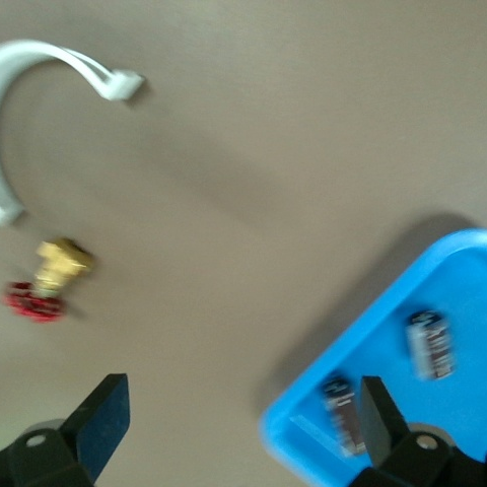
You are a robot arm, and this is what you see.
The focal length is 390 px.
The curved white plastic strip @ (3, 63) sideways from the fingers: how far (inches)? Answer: left by 8.1
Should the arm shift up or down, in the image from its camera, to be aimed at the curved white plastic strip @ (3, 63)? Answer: up
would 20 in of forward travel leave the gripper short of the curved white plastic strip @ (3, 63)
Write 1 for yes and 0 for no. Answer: 0
